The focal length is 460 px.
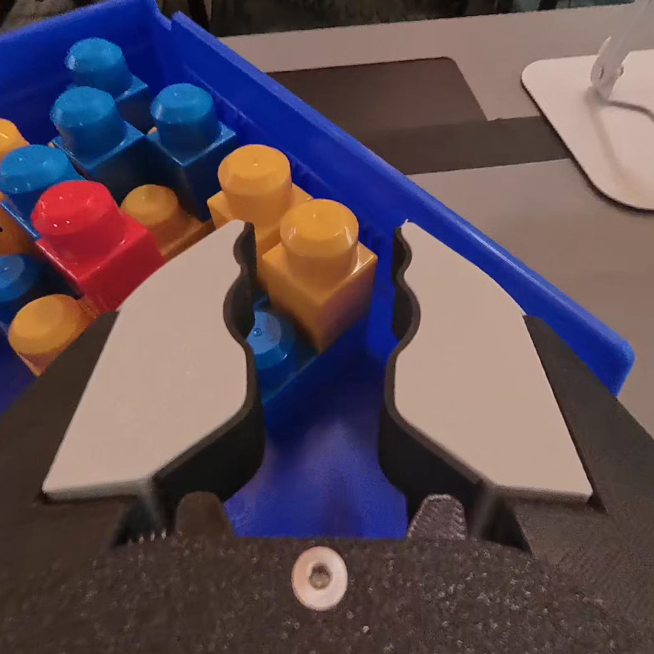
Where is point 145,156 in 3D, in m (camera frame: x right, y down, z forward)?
(-0.087, -0.083, 0.209)

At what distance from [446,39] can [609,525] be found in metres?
0.427

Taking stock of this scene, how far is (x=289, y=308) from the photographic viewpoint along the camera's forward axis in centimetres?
17.9

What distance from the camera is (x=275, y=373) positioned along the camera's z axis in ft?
0.585

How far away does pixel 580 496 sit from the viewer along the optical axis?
0.216 ft

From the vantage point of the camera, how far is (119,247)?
171 millimetres

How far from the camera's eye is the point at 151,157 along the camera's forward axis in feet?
0.692

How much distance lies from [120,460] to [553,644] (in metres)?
0.055

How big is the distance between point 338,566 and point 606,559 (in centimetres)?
3.2

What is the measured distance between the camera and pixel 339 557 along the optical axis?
0.182 ft

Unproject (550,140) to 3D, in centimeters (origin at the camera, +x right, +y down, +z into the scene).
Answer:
(15.7, -13.5, 30.8)

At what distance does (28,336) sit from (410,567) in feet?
0.564

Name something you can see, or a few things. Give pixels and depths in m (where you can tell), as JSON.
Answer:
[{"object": "blue bin", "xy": [461, 247]}, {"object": "yellow block", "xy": [322, 276], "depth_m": 0.160}, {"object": "red block", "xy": [93, 241], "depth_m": 0.162}, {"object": "blue block", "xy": [275, 350], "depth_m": 0.171}]

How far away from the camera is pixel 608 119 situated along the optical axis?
31.2 cm

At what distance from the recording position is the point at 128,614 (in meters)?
0.051
